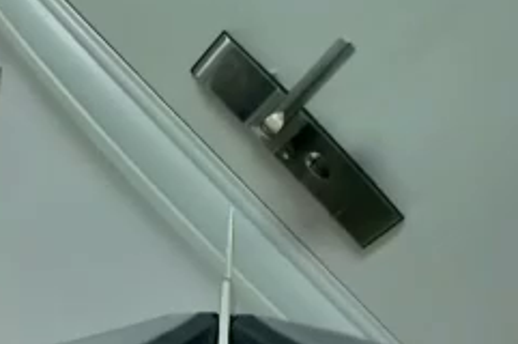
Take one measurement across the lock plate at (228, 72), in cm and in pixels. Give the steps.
True span ≈ 32.4 cm
Opposite edges: (207, 50), (387, 233)
Span in the image = √((387 - 207)² + (233 - 50)²) = 257 px
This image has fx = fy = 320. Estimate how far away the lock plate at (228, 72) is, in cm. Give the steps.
Distance from the camera = focal length × true span / span in the image = 320 × 32.4 / 257 = 40.3 cm
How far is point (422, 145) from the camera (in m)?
0.353
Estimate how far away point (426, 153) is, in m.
0.353
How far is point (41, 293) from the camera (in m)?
0.609
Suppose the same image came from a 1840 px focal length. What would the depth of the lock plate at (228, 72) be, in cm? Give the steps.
Distance from the camera = focal length × true span / span in the image = 1840 × 32.4 / 257 = 232.0 cm
